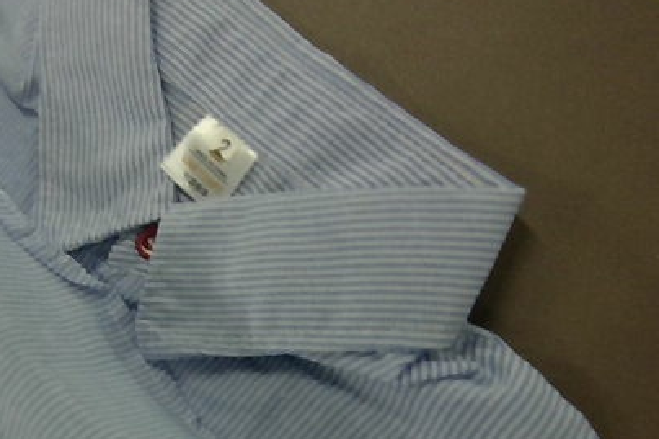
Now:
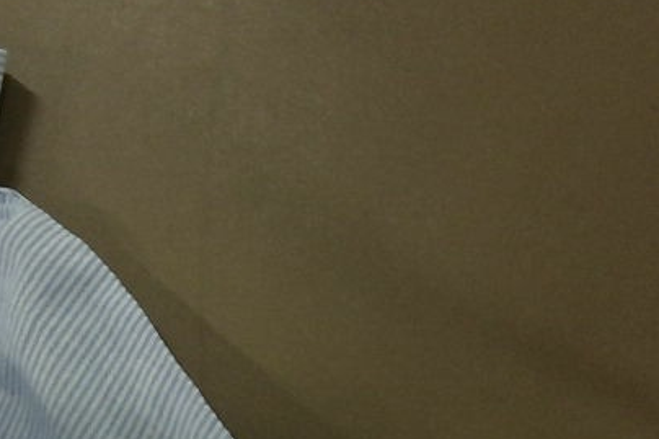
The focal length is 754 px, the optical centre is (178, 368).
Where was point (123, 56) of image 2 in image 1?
[657, 217]
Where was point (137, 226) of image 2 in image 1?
[648, 412]
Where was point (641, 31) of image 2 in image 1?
out of view
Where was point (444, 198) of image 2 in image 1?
out of view
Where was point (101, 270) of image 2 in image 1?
out of view
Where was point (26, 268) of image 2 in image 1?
[521, 437]
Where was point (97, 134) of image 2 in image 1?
[610, 298]
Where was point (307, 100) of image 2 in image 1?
out of view
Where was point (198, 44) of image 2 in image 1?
out of view
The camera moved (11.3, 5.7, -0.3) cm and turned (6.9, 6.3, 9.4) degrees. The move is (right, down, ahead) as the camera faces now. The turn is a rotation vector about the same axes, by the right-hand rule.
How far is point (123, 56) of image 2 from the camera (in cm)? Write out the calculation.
In image 1: (657, 217)
Lens distortion: small
Corrected for the turn = (657, 217) rotated by (-6.9, -6.3, -9.4) degrees = (519, 252)
Parallax in x = 519 - 123 = 396 px
Pixels from centre = 519 - 178 = 341 px
Depth = (focal length * move right - pixels from centre * move ahead) / parallax = (754 * 11.3 - 341 * (-0.3)) / 396 = (8520.2 - (-102.3)) / 396 = 8622.5 / 396 = 21.8 cm
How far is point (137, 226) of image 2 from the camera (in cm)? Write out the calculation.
In image 1: (648, 412)
Lens distortion: small
Corrected for the turn = (648, 412) rotated by (-6.9, -6.3, -9.4) degrees = (551, 431)
Parallax in x = 551 - 137 = 414 px
Pixels from centre = 551 - 178 = 373 px
Depth = (focal length * move right - pixels from centre * move ahead) / parallax = (754 * 11.3 - 373 * (-0.3)) / 414 = (8520.2 - (-111.9)) / 414 = 8632.1 / 414 = 20.9 cm
